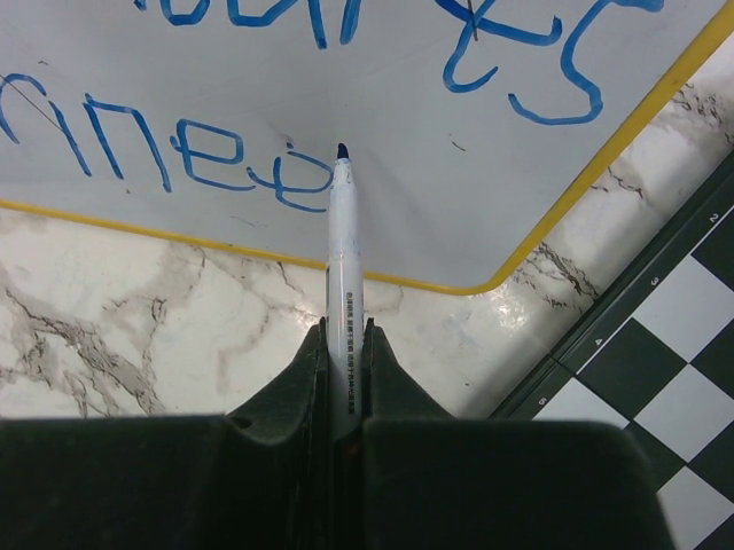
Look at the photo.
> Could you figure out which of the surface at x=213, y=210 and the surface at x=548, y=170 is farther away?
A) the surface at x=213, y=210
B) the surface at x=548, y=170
A
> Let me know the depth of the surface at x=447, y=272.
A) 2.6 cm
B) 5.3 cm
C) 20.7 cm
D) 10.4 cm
C
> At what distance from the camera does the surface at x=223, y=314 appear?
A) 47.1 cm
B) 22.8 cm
B
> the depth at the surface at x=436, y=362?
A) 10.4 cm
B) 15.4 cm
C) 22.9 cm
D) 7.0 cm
C
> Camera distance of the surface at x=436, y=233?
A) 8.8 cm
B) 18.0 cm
B
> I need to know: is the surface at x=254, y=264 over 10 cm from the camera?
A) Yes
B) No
A
